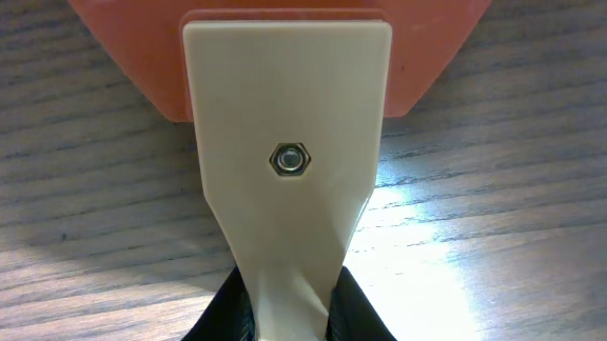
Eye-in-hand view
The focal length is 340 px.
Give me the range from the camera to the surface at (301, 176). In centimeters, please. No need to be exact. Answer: The camera is 7 centimetres from the surface at (301, 176).
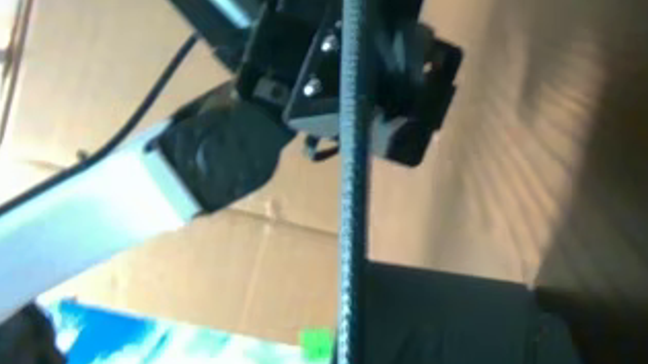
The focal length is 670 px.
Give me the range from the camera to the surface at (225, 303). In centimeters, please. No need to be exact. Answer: The camera is 116 centimetres from the surface at (225, 303).
